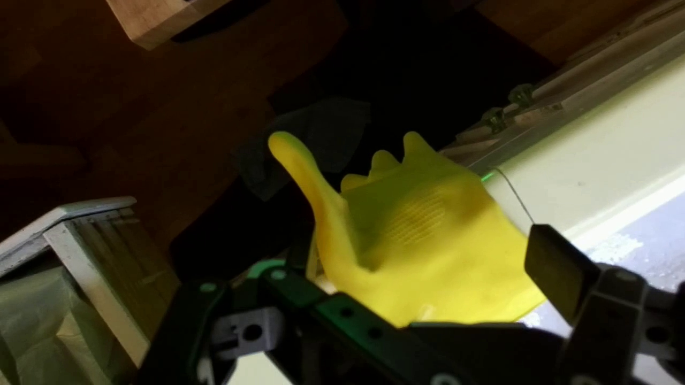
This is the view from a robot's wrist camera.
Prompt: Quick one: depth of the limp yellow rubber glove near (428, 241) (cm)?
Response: Approx. 20 cm

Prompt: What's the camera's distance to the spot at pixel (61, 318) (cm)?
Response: Approx. 33 cm

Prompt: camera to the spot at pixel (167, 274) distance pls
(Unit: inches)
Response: Approx. 16 in

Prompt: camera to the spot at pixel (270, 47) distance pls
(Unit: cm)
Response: Approx. 105 cm

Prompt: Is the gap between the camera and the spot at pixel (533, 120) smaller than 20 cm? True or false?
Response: False

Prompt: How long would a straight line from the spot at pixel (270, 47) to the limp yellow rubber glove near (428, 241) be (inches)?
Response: Approx. 39 in

